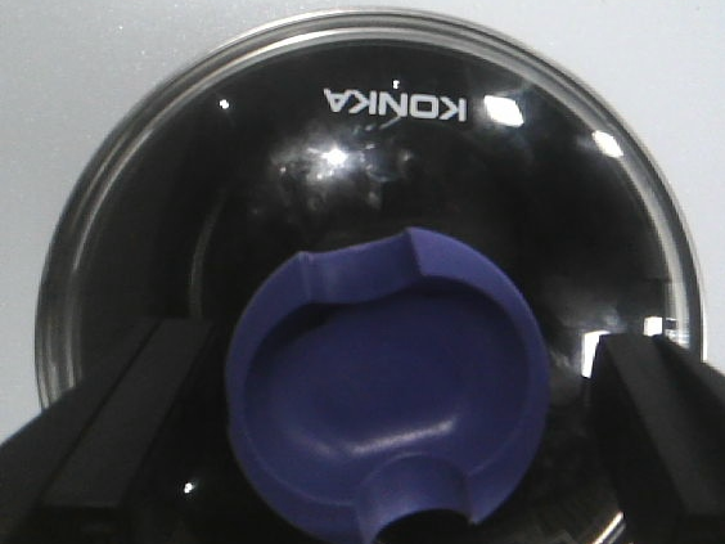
the blue knob aperture needed:
60 millimeters
camera range to the blue knob:
120 millimeters
